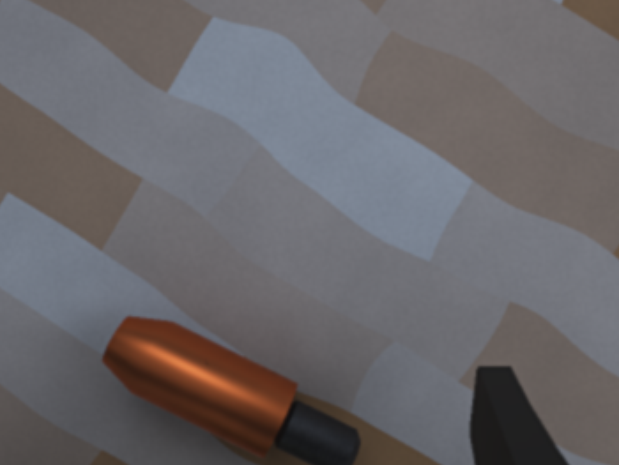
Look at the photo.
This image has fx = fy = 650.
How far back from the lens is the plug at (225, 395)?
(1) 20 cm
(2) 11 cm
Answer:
2
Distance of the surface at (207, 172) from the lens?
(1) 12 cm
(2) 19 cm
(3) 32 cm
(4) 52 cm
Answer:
1
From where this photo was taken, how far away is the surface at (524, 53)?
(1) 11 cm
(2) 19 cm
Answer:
1
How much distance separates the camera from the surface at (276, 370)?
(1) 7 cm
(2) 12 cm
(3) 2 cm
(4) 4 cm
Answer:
2
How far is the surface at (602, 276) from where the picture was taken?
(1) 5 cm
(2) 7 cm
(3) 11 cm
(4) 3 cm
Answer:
3
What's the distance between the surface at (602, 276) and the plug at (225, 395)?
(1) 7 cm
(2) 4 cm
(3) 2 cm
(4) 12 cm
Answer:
1
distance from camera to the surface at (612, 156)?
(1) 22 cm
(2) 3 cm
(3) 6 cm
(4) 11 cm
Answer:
4
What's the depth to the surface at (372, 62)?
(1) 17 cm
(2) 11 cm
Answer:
2
